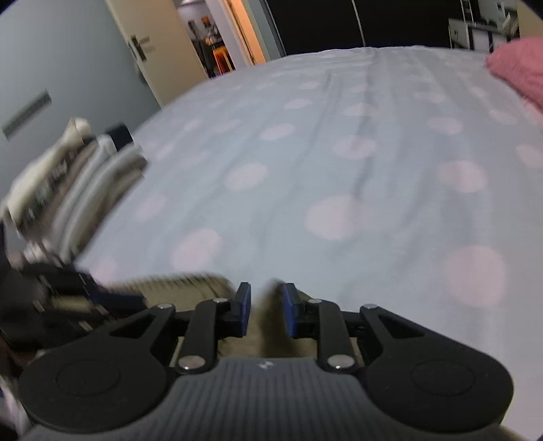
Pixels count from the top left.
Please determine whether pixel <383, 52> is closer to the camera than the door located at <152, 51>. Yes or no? Yes
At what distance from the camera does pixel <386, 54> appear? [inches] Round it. 29 in
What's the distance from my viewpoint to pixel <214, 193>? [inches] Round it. 16 in
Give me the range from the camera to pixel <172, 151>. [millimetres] 601 mm
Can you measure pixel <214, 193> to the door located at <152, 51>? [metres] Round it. 1.99 m
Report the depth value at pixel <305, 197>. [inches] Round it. 13 in
